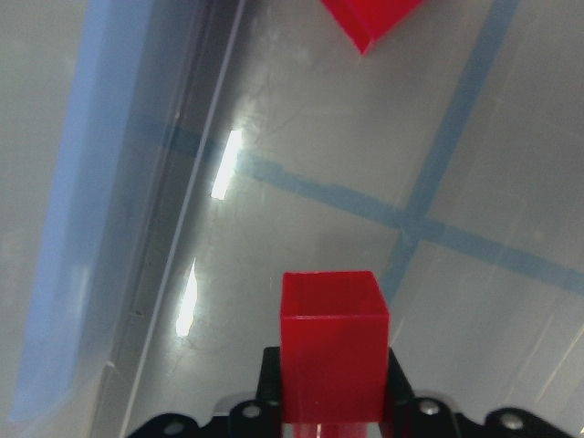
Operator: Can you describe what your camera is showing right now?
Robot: A red block is at the gripper above a shiny grey surface marked with blue lines, with part of another red object at the top edge and a clear, blue-edged panel on the left.
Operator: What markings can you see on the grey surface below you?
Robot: Crossing blue lines
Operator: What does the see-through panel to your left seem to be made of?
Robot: Clear plastic
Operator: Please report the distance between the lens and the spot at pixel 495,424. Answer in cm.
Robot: 10
